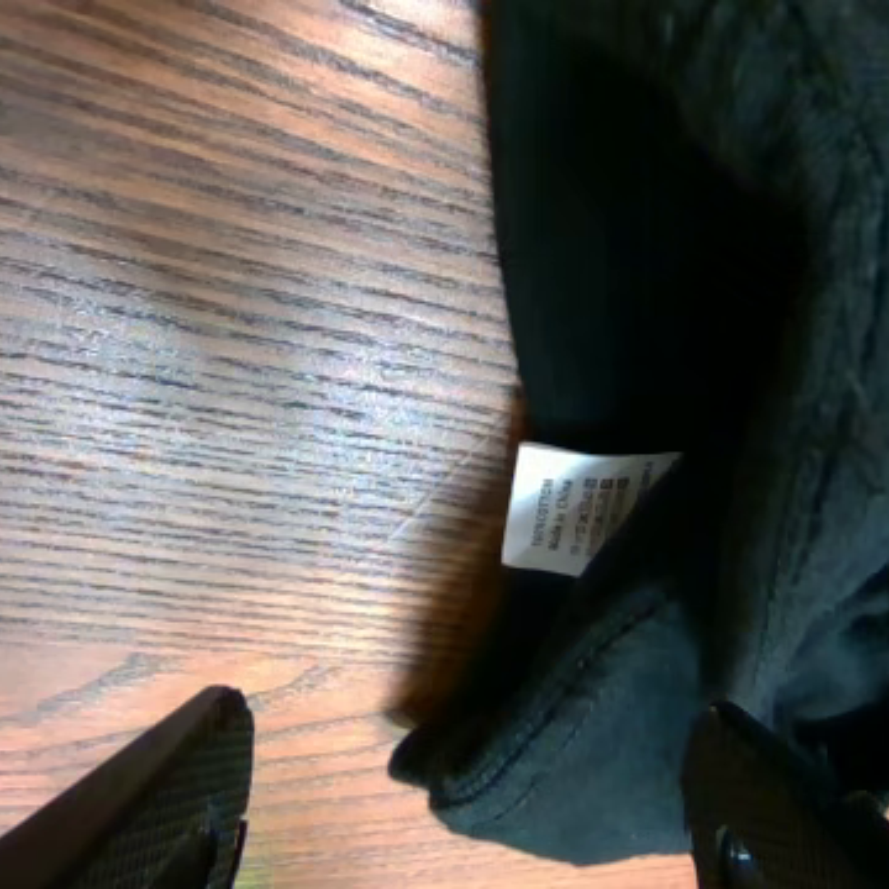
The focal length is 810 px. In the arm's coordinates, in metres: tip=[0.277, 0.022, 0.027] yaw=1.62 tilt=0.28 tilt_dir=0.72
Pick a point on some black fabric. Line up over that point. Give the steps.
Black fabric: at (880, 213)
Going straight down, the gripper lands at: (424, 506)
Offset right in the image ≈ 0.053 m
Offset up in the image ≈ 0.049 m
Image right, in the arm's axes = (cos(yaw), sin(yaw)) = (cos(1.62), sin(1.62)) = (-0.049, 0.999)
Image up, in the arm's axes = (-sin(yaw), cos(yaw)) = (-0.999, -0.049)
Move = offset right × image right + offset up × image up = 0.053 × (-0.049, 0.999) + 0.049 × (-0.999, -0.049) = (-0.052, 0.051) m
New position = tip + move = (0.277, 0.022) + (-0.052, 0.051) = (0.225, 0.073) m
Distance to move = √((-0.052)² + 0.051²) = 0.073 m
Lined up before moving (within 0.02 m)? 0.073 ≥ 0.02, so no
